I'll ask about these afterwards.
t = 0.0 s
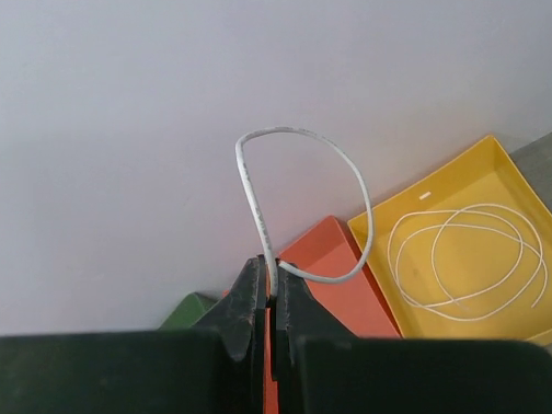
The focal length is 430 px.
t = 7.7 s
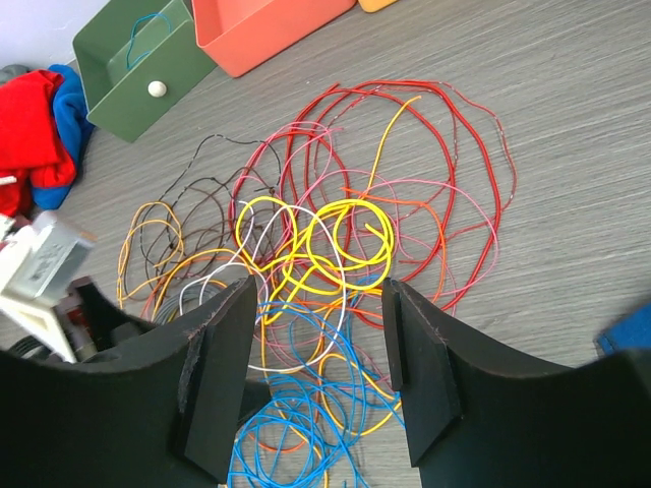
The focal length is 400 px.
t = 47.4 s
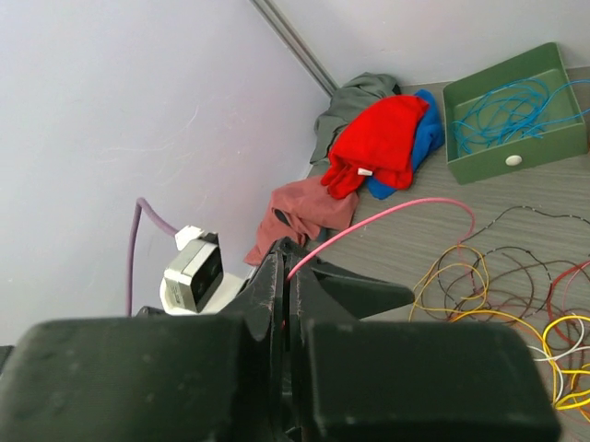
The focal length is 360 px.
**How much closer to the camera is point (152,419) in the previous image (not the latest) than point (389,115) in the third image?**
63.7 cm

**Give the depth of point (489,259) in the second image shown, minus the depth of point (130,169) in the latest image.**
-40.4 cm

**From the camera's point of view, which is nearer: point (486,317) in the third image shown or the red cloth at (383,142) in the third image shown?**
Point (486,317) in the third image shown

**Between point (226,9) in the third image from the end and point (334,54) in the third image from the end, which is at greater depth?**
Point (334,54) in the third image from the end

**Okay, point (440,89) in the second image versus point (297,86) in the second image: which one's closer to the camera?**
Point (440,89) in the second image

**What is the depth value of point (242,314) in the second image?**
12.8 cm

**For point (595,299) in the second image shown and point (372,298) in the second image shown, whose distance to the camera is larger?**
Point (372,298) in the second image shown

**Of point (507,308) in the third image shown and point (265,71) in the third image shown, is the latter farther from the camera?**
Yes

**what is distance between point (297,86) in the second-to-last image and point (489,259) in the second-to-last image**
28.3 cm

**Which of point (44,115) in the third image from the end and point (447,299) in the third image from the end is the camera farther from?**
Point (447,299) in the third image from the end

